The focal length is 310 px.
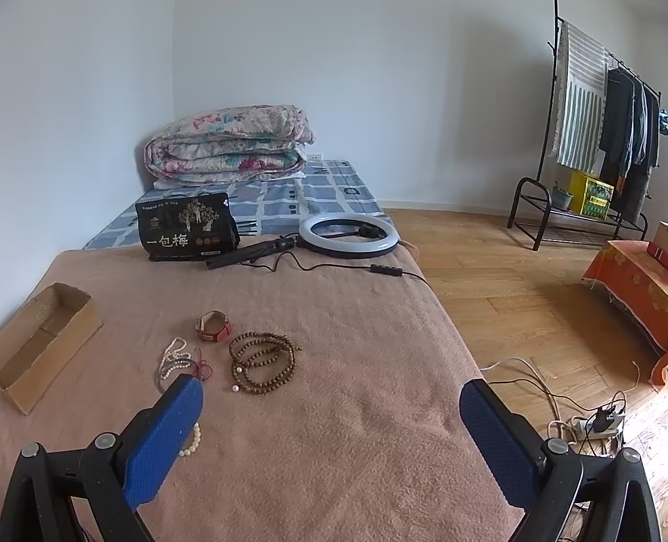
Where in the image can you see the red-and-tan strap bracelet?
(214,328)

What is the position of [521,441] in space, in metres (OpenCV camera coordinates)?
(0.054, 0.047, 0.066)

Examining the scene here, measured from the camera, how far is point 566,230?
6.298ft

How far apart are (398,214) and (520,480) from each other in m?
1.903

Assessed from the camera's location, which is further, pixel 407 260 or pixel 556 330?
pixel 556 330

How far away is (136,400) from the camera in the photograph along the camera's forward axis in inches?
13.61

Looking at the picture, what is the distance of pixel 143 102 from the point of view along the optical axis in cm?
109.5

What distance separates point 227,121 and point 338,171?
2.015 feet

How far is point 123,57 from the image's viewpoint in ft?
2.711

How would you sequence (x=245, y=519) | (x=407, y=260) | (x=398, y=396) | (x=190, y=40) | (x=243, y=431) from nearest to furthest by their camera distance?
(x=245, y=519), (x=243, y=431), (x=398, y=396), (x=407, y=260), (x=190, y=40)

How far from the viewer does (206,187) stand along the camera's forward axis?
122.7 cm

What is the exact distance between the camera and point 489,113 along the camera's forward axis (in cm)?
166.7

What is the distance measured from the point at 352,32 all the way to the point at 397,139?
722mm

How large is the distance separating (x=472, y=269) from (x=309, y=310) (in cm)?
107.0

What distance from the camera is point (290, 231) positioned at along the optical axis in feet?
2.753

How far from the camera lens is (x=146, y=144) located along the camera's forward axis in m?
1.195

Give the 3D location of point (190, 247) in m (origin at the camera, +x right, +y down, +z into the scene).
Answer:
(-0.327, -0.057, 0.657)

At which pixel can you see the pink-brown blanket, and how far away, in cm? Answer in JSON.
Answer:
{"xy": [326, 440], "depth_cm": 33.0}

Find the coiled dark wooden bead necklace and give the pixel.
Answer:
(263, 362)

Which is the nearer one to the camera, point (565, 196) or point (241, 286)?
point (241, 286)
